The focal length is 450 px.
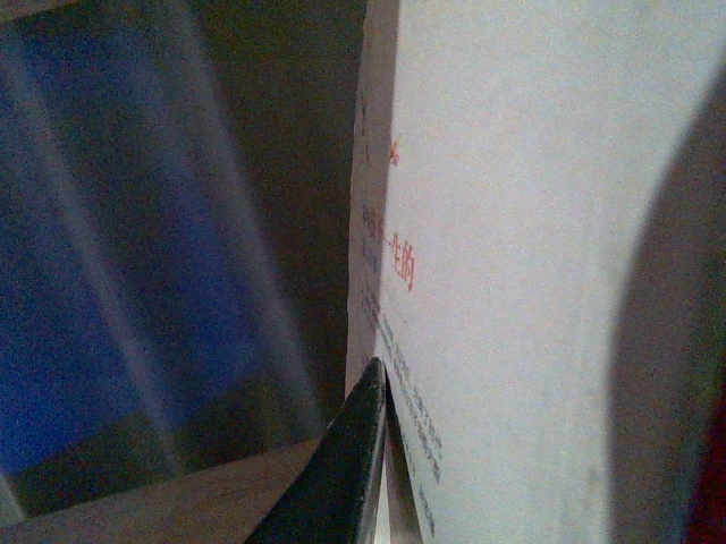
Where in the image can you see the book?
(534,248)

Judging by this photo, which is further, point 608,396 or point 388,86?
point 388,86

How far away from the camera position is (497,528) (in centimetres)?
6.0

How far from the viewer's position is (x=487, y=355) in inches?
2.44

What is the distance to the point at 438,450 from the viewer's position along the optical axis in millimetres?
73

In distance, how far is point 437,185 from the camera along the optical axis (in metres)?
0.073

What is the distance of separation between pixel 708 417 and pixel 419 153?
0.057 metres

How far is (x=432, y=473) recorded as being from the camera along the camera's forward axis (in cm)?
7.6

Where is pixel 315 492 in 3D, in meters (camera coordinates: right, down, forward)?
(-0.007, 0.030, 0.064)

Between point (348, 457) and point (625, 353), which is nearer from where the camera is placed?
point (625, 353)

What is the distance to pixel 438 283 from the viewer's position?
74 millimetres

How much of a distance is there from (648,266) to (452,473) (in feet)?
0.146

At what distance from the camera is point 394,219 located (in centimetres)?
9.4

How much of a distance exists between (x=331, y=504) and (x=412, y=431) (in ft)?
0.083

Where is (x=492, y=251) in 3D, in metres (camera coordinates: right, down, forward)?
(0.017, -0.004, 0.060)

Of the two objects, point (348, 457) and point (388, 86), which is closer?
point (348, 457)

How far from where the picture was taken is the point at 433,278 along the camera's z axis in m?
0.075
